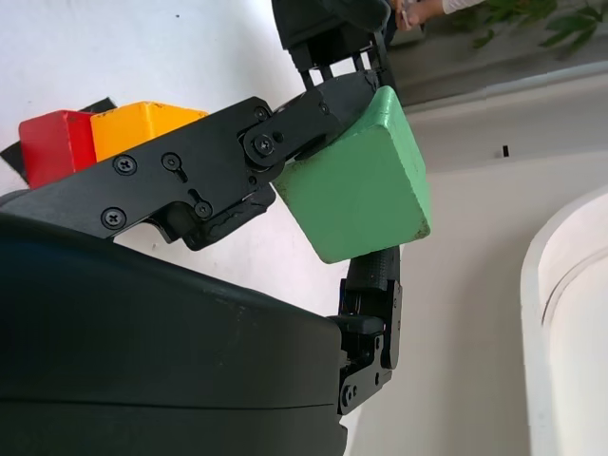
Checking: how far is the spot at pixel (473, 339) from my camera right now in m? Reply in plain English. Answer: From the lens, the spot at pixel (473, 339) is about 0.902 metres away.
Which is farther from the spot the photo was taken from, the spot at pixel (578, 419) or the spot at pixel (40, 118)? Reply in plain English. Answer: Of the spot at pixel (578, 419) and the spot at pixel (40, 118), the more distant from the viewpoint is the spot at pixel (578, 419).
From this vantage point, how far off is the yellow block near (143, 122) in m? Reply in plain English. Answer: Relative to the camera, the yellow block near (143, 122) sits at a depth of 0.184 metres.
